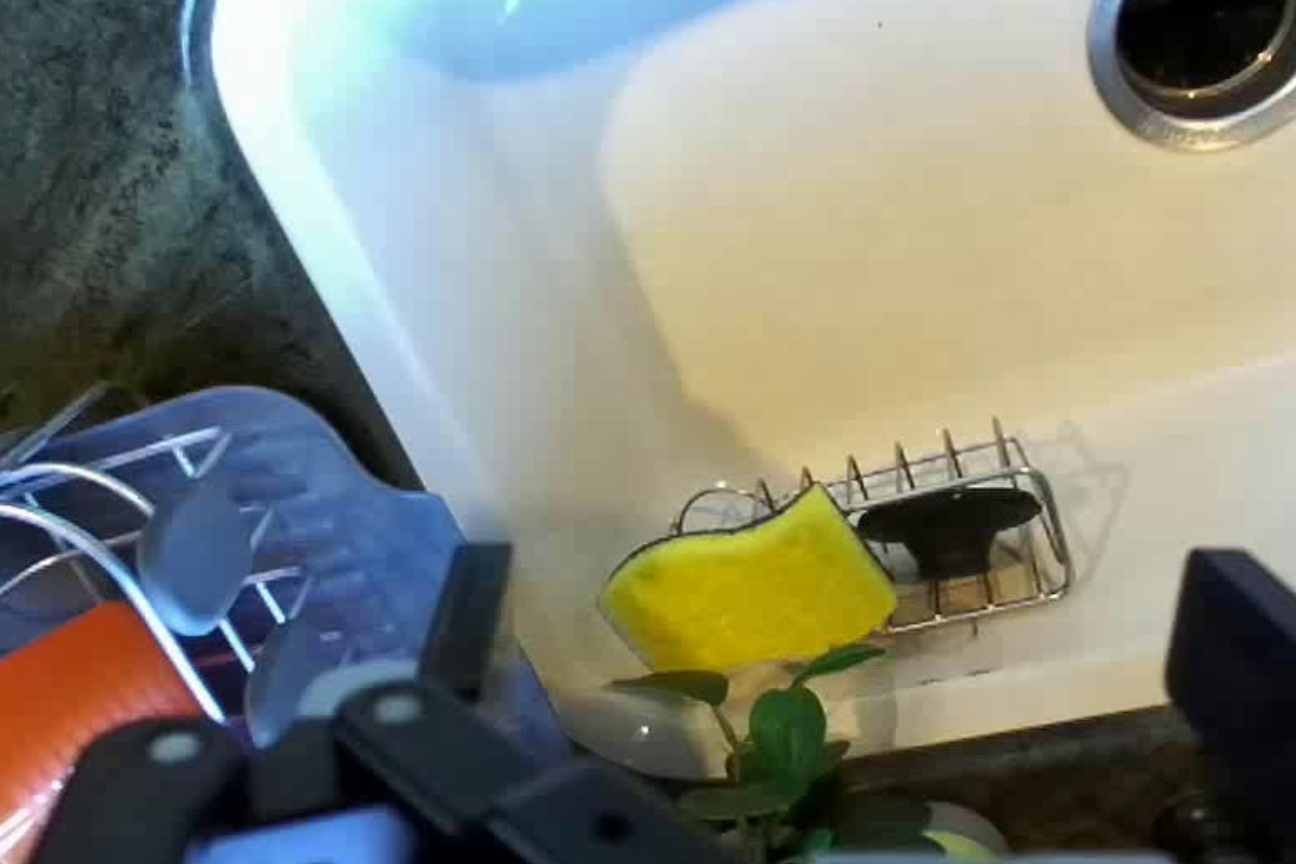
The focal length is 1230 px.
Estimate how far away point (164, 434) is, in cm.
42.9
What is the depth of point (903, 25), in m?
0.444
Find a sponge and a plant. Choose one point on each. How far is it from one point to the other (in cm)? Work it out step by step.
Sponge: at (769, 591), depth ≈ 51.5 cm
Plant: at (782, 806), depth ≈ 49.1 cm
Difference across the image ≈ 8.3 cm
Depth difference = 51.5 - 49.1 = 2.4 cm
Straight-line distance = sqrt(difference across the image^2 + depth difference^2) = sqrt(8.3^2 + 2.4^2) = 8.6 cm
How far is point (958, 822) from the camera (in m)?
0.498
